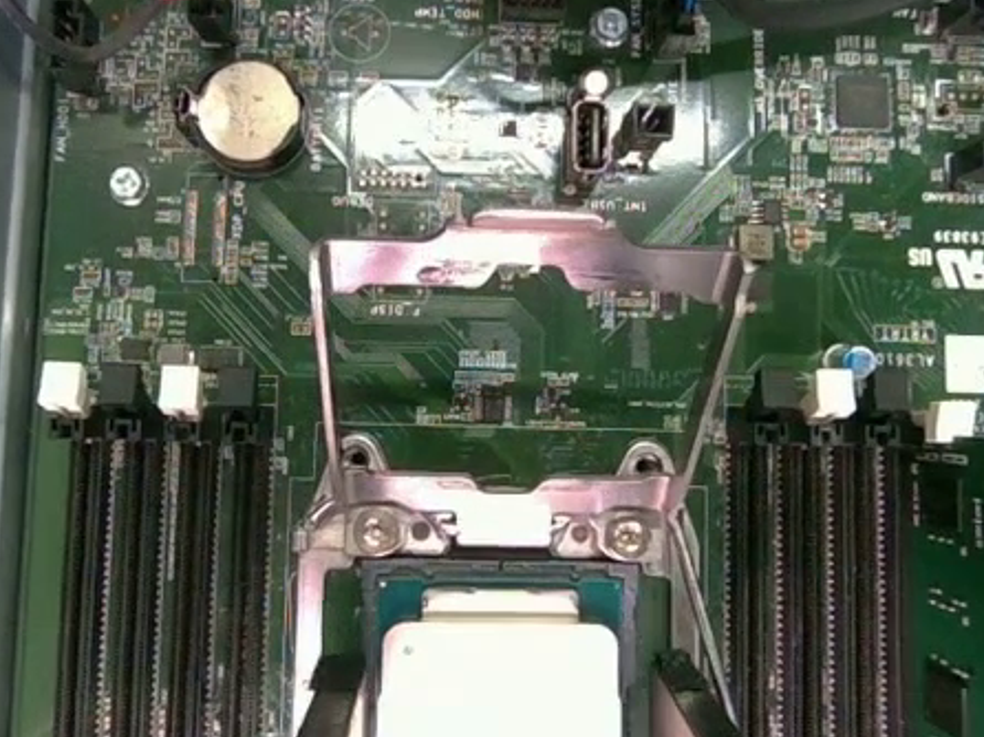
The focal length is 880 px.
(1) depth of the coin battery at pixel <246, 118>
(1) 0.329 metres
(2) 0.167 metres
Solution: 2
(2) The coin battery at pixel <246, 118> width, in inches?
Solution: 0.8 inches
